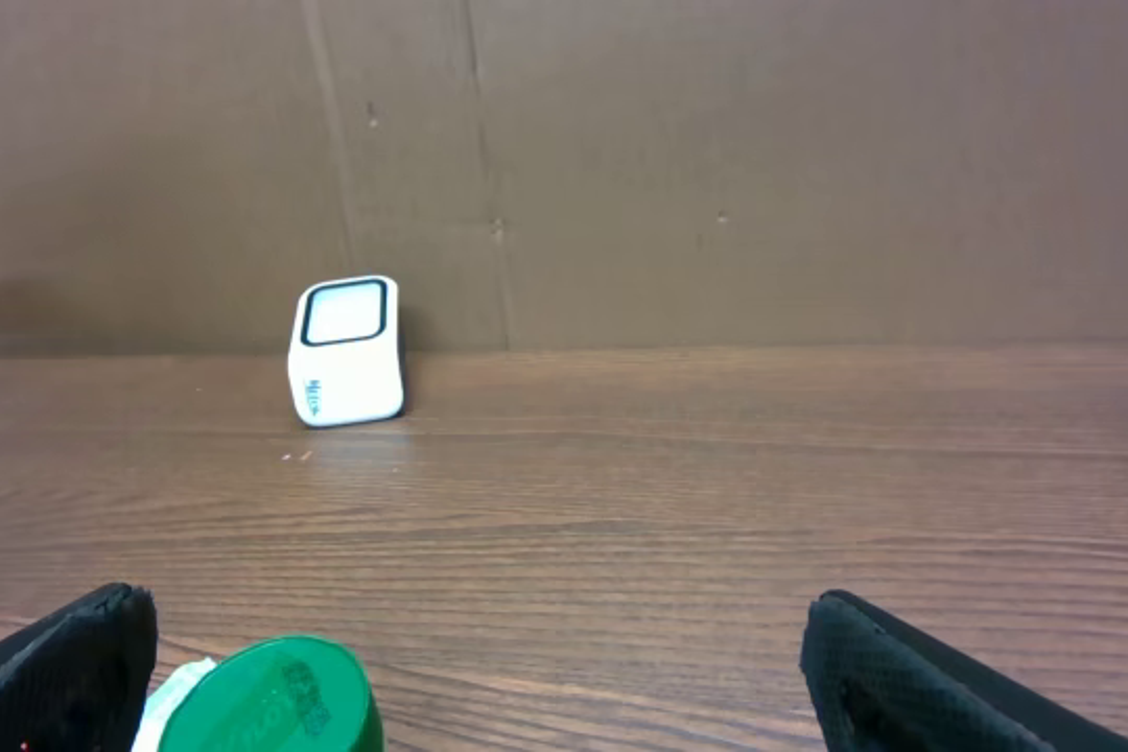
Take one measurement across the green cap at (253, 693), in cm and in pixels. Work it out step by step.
Real size ≈ 6.1 cm
Edge pixels: (189, 693), (370, 693)
Size in the image = 370 - 189 = 181 px
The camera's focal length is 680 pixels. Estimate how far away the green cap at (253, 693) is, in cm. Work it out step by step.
Depth = focal length · real size / size in the image = 680 · 6.1 / 181 = 22.9 cm
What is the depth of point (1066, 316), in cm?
51.8
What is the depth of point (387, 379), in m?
0.540
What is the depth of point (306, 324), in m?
0.572
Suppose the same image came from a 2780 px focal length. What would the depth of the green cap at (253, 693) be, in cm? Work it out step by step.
Depth = focal length · real size / size in the image = 2780 · 6.1 / 181 = 93.7 cm
